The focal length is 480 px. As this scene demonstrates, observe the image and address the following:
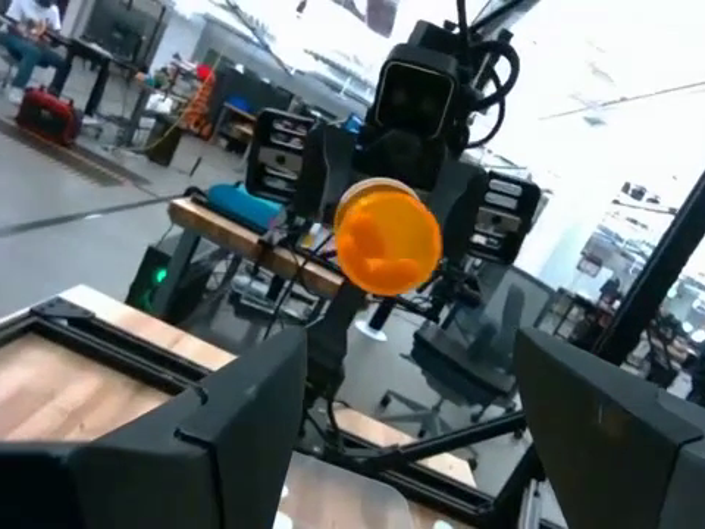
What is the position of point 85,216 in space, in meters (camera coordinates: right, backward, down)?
(-1.940, -3.549, -0.347)

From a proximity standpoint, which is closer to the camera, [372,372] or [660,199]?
[372,372]

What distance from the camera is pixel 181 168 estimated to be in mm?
5437

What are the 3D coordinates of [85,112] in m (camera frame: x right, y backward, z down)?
(-2.816, -5.151, -1.608)

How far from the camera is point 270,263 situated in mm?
1706

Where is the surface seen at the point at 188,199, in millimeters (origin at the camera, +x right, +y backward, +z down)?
(-618, -1834, -247)

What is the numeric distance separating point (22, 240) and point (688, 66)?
495.0cm

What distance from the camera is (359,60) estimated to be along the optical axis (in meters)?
5.06

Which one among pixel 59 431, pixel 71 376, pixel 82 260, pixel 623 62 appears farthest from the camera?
pixel 623 62

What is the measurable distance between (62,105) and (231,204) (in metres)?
3.91

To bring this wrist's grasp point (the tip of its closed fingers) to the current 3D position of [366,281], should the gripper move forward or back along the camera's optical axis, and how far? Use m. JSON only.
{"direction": "forward", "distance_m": 0.076}

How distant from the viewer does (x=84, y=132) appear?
5.24m

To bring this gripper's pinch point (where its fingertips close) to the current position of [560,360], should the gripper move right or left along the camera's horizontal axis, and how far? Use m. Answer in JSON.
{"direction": "right", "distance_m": 0.022}

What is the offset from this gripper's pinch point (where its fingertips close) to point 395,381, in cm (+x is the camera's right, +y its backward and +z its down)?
(28.2, -311.0, 77.4)

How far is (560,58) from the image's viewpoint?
4236mm

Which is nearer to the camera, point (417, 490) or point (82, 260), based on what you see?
point (417, 490)

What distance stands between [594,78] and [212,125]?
3.89 m

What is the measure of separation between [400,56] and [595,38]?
14.702ft

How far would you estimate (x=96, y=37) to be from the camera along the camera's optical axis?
16.413 ft

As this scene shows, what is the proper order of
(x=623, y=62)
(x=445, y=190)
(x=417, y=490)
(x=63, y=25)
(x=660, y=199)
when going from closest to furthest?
(x=445, y=190) → (x=417, y=490) → (x=623, y=62) → (x=660, y=199) → (x=63, y=25)

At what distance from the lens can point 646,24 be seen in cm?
354.0

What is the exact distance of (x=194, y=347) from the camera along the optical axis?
80.0cm

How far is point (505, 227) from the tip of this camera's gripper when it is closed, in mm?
232

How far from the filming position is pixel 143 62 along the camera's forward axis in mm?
5083

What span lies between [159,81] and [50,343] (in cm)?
518.8

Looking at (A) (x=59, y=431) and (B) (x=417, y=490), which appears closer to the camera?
(A) (x=59, y=431)

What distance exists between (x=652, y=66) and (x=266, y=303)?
3767 mm
